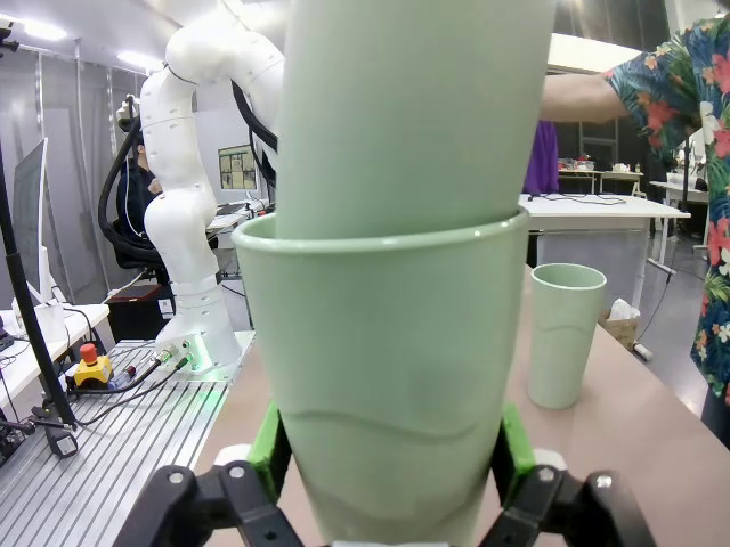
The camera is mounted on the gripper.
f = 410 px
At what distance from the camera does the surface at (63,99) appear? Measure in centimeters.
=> I'd estimate 273.8 centimeters.
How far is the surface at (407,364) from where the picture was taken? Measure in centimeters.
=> The camera is 7.9 centimeters from the surface at (407,364).
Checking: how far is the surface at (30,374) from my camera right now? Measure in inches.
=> It's about 25.2 inches away.
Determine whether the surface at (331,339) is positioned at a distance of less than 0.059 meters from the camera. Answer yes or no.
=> no
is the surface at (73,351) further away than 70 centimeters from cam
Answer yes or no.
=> yes
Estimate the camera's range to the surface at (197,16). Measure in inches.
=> The depth is 118.7 inches.
